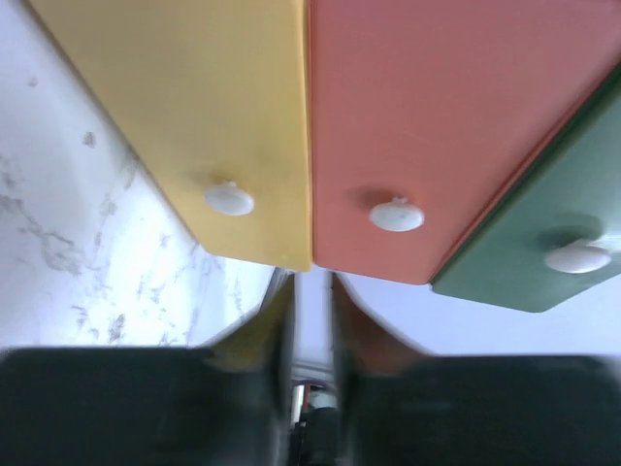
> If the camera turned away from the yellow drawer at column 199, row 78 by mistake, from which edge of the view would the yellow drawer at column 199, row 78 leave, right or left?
Left.
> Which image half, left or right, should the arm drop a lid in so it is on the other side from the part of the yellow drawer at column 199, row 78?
Right.
